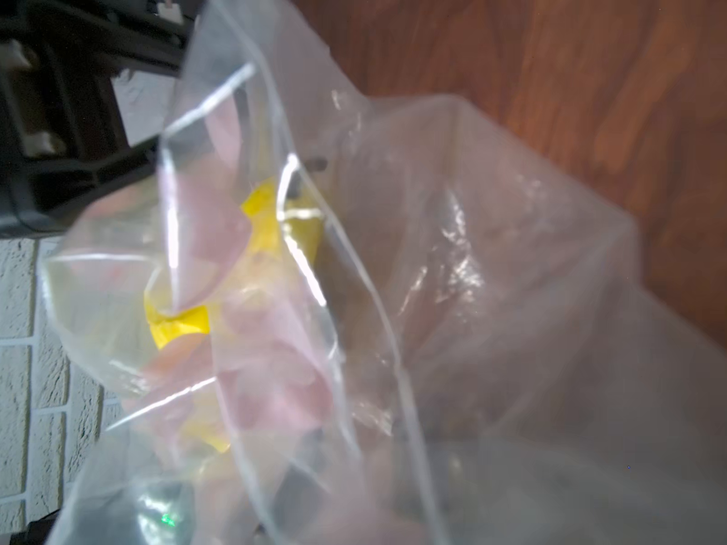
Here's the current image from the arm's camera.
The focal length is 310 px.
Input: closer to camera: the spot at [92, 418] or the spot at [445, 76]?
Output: The spot at [445, 76]
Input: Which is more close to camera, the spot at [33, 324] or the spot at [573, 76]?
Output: The spot at [573, 76]
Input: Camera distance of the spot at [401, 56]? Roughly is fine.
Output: About 10 cm
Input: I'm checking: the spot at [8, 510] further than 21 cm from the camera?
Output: Yes
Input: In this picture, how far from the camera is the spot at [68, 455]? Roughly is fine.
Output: About 54 cm
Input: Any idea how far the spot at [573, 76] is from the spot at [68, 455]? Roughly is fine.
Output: About 81 cm
